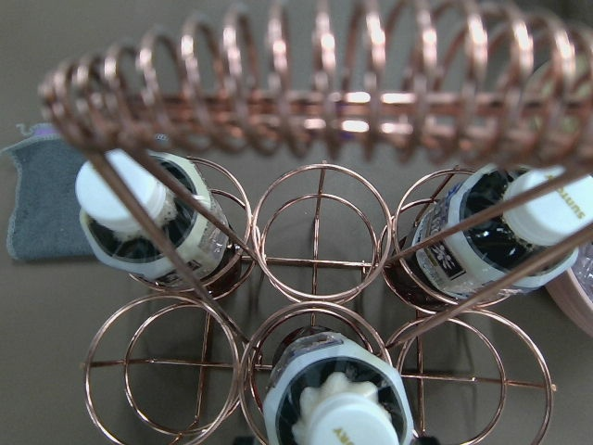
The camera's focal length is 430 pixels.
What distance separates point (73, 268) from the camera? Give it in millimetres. 370 millimetres.
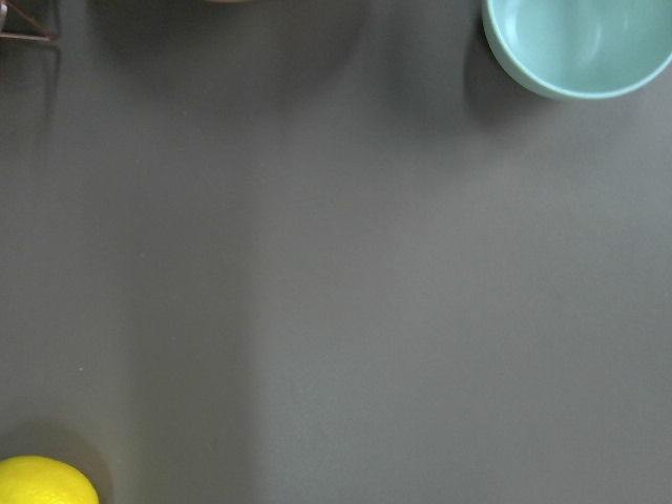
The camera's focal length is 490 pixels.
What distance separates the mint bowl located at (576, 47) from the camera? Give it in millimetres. 348 millimetres.
